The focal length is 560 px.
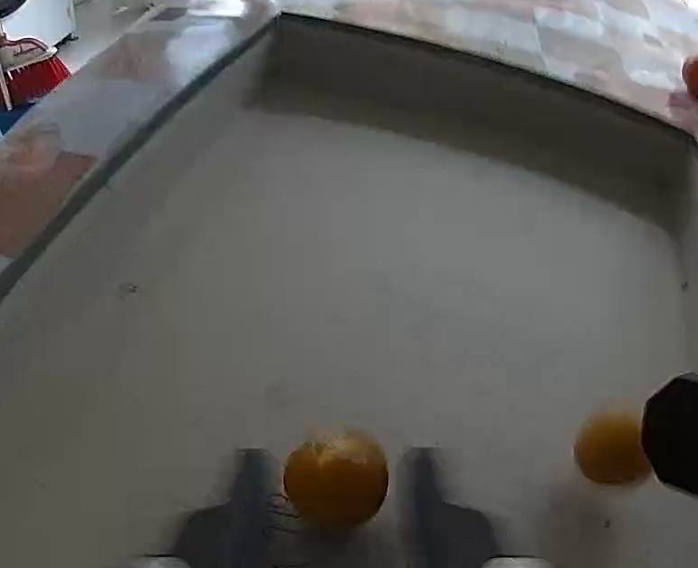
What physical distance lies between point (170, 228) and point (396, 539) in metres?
0.122

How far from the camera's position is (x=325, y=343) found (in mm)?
157

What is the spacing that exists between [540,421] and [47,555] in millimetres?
134

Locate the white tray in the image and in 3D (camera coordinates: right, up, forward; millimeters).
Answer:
(424, 263), at (25, 7, 184)

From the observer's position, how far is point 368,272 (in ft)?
0.585

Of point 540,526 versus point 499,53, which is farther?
point 499,53

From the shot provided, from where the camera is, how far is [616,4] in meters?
0.442

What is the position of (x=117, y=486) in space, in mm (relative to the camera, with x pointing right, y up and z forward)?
(-56, -48, 121)

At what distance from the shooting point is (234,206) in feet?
0.632

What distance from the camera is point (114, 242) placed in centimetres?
17.5

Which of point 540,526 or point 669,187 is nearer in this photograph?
point 540,526

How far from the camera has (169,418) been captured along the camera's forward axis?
0.445ft

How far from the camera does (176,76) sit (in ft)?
0.850

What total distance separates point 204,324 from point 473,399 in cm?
7.9

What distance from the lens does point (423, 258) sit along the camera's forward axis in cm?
18.4

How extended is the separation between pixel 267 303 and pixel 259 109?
0.110 meters

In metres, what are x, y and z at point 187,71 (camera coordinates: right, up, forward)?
(-0.081, 0.110, 0.263)

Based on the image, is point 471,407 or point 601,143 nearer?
point 471,407

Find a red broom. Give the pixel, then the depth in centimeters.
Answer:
(5, 64), 95.6 centimeters

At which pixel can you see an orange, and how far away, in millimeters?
(338,476), 107 millimeters
